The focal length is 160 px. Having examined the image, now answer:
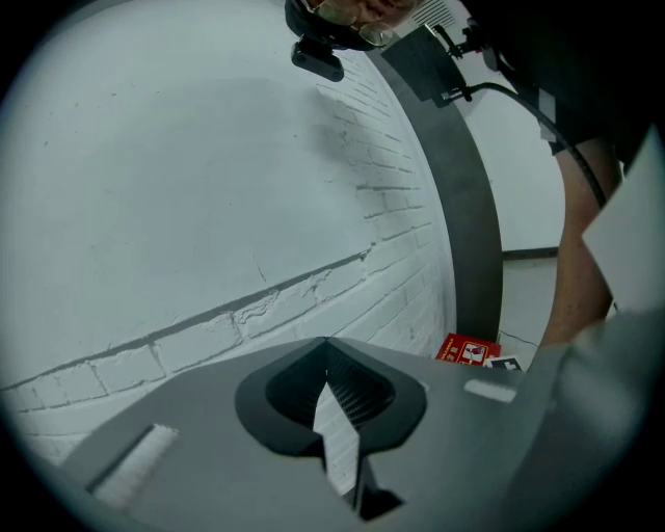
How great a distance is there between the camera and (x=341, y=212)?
0.27 m

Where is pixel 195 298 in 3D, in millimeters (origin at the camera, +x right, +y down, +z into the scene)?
(-152, 38, 141)

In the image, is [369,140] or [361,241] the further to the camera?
[369,140]

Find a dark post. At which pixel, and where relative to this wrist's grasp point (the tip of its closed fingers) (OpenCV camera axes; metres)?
[457,209], offset (0.492, -0.274, 0.399)

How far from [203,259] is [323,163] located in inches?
9.51

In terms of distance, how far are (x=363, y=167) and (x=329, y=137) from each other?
0.10m

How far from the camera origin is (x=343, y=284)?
0.875ft

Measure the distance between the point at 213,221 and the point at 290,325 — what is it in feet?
0.55

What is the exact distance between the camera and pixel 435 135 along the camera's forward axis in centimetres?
44.6

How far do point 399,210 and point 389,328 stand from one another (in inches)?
12.02

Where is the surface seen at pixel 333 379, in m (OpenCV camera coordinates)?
(0.001, 0.079, 0.093)

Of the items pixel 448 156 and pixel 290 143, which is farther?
pixel 448 156

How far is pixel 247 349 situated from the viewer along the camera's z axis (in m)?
0.17

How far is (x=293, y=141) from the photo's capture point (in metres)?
0.22

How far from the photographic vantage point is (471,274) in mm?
551

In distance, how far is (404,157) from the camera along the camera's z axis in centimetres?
45.2

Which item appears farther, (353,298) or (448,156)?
(448,156)

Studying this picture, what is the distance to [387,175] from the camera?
1.215ft
